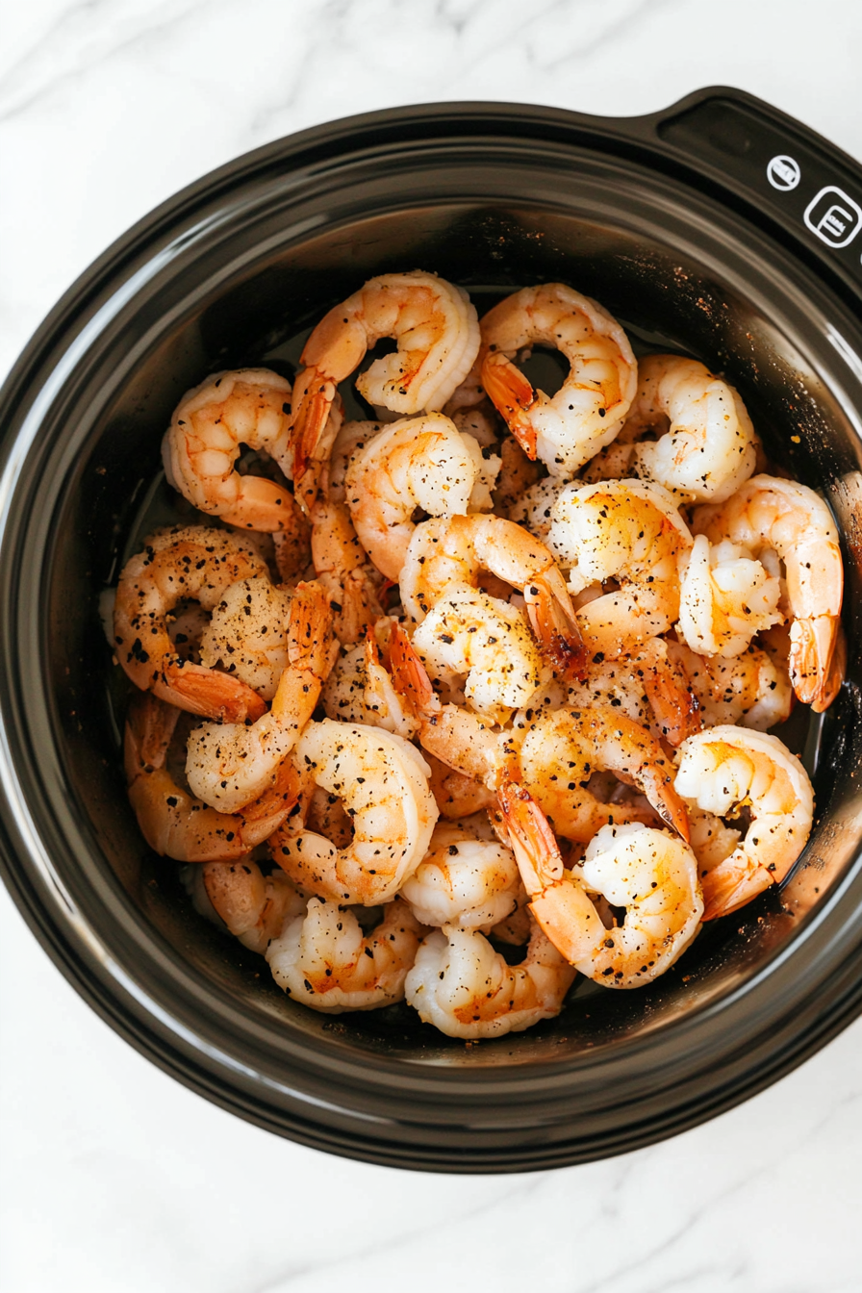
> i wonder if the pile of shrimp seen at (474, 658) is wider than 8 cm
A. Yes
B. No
A
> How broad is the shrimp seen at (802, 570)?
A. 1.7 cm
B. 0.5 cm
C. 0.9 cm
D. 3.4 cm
D
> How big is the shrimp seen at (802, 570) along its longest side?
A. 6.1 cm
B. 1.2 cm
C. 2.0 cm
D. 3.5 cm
A
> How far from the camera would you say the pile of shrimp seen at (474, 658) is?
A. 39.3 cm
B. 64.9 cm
A
